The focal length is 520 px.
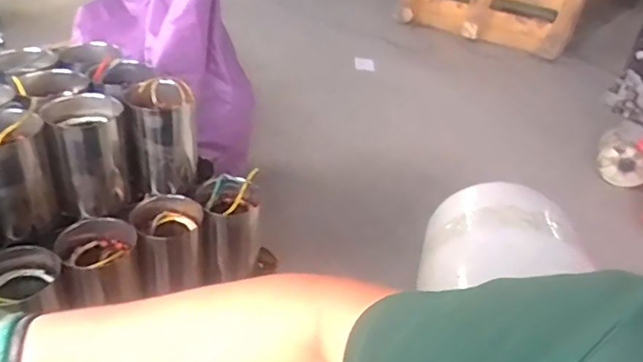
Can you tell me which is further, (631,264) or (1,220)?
(631,264)

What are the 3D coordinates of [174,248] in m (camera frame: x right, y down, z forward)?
(-0.196, 0.090, 0.689)

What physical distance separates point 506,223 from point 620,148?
0.969 metres

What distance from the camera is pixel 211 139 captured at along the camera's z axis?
1.197m

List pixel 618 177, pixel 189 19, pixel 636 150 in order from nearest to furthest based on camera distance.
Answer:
pixel 189 19, pixel 636 150, pixel 618 177

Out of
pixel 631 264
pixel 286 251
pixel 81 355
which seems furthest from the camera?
pixel 286 251

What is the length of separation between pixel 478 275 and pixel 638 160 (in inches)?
37.98

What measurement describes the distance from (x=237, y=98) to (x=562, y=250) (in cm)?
75.1

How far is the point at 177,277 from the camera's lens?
70.8 centimetres

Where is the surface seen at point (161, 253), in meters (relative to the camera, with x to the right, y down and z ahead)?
(-0.209, 0.094, 0.675)

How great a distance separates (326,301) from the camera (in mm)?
427

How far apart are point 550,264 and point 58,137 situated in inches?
35.64

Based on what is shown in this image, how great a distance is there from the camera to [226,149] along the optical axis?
1.222 m

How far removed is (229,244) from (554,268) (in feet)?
2.218

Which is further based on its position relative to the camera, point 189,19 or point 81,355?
point 189,19

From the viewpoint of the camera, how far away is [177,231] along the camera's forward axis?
717 millimetres

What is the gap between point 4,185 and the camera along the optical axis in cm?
57.8

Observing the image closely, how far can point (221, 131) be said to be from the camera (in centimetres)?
120.1

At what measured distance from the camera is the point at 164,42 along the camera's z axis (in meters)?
1.005

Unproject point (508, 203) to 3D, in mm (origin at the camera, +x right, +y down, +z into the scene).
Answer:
(390, 46, 1110)

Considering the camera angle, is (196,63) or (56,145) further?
(196,63)

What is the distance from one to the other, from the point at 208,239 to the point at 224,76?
56.2cm

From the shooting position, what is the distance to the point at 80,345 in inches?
16.22
